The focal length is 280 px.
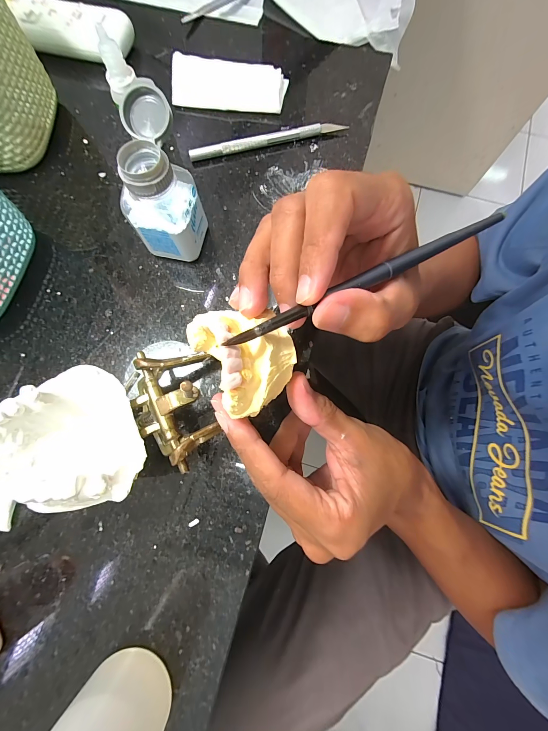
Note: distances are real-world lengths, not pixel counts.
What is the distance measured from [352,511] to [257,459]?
0.053 meters

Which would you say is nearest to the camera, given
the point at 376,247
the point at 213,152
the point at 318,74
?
the point at 376,247

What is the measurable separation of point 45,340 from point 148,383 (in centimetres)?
10.6

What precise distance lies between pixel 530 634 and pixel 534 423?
0.489 ft

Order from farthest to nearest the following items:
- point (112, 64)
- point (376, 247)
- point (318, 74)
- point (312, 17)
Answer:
point (312, 17), point (318, 74), point (112, 64), point (376, 247)

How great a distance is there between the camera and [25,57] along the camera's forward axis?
21.0 centimetres

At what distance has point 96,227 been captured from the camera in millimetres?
226

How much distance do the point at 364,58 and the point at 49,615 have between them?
0.513m

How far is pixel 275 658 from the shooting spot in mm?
263

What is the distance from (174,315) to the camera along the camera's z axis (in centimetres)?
20.9

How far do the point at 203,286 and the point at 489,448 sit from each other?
30.2cm

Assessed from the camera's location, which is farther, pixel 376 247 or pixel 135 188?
pixel 135 188

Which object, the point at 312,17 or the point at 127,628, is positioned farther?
the point at 312,17

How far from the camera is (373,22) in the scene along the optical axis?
0.279 m

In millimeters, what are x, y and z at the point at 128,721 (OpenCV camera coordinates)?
(-66, 161, 125)

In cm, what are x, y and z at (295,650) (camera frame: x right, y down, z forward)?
(2.1, 27.9, 27.0)

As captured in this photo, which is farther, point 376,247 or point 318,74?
point 318,74

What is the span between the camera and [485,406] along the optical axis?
286 mm

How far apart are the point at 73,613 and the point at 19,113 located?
350 millimetres

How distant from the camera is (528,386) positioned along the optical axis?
220 mm

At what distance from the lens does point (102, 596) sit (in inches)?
6.55

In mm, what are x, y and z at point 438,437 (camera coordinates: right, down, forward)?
(210, 92, 351)

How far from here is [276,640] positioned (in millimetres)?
276
